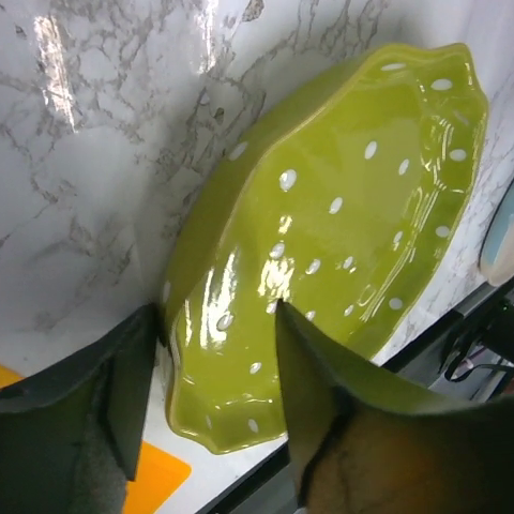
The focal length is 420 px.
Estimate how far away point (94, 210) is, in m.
0.117
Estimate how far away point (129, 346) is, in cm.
10.5
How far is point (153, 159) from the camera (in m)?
0.121
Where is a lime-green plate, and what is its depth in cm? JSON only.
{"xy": [350, 214], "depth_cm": 18.7}
